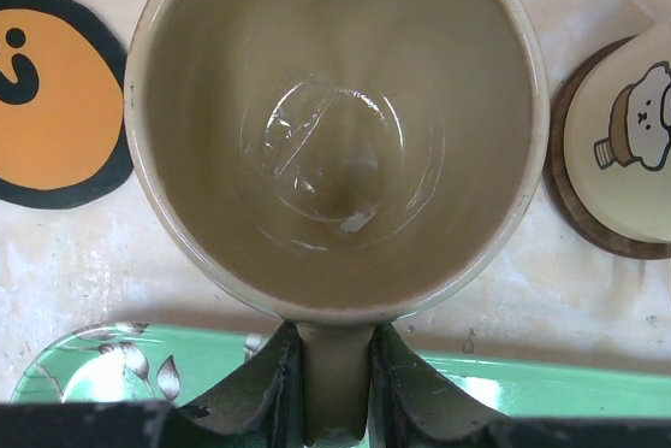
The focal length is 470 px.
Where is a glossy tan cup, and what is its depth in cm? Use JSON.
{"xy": [338, 130], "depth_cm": 13.8}
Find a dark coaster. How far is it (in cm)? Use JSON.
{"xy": [560, 189], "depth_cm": 18.7}
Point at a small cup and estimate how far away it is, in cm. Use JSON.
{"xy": [640, 115], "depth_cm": 13.8}
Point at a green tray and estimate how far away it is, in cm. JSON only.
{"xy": [119, 361], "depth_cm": 18.8}
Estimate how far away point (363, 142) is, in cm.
13.8
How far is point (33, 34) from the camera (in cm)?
18.1
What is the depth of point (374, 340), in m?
0.11
